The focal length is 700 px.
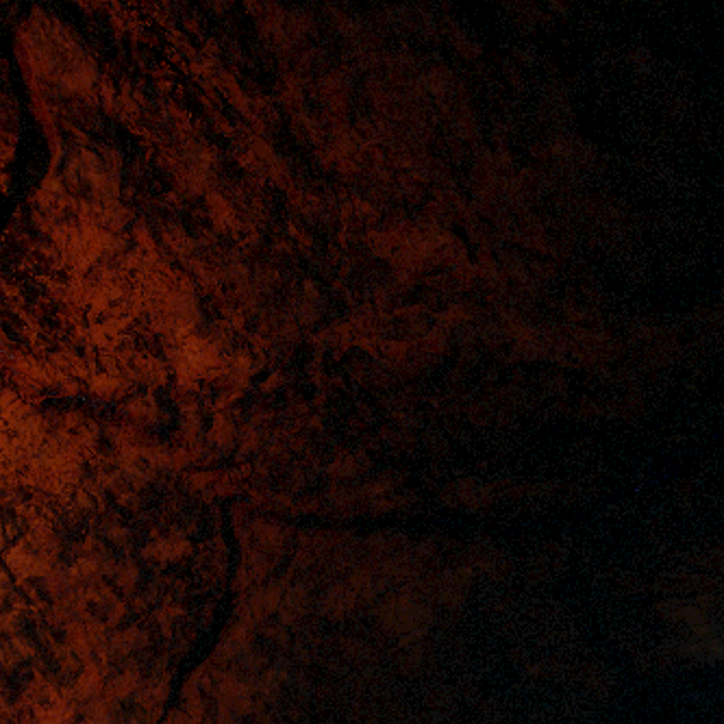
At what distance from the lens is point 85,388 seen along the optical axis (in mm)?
2527

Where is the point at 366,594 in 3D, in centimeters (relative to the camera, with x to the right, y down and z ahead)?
(1, 101, 306)

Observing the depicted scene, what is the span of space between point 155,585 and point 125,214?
60.2 inches

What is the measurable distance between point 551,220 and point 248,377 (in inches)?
45.6

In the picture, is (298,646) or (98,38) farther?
(298,646)

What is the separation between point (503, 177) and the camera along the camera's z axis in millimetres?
2214

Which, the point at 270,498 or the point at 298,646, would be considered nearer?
the point at 270,498

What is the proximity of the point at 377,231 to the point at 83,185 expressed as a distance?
976 mm

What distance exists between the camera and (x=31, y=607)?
2.74m

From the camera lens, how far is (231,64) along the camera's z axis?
84.4 inches

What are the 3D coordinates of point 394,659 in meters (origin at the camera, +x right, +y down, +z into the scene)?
(0.13, 1.31, 3.13)

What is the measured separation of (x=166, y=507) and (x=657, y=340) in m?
1.92

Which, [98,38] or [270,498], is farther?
[270,498]

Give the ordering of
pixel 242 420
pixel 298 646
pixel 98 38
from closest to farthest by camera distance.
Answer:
1. pixel 98 38
2. pixel 242 420
3. pixel 298 646

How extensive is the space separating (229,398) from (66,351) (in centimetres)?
61

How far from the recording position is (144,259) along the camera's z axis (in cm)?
231

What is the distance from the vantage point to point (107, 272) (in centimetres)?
233

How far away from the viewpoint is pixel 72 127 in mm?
2154

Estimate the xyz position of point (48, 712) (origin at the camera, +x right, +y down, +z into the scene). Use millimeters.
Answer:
(-1296, 1442, 2827)

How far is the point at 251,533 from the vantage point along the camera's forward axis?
2.88m

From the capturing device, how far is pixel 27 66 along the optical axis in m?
2.10

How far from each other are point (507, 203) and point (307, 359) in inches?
34.2

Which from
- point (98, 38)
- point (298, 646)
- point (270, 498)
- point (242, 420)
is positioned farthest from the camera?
point (298, 646)
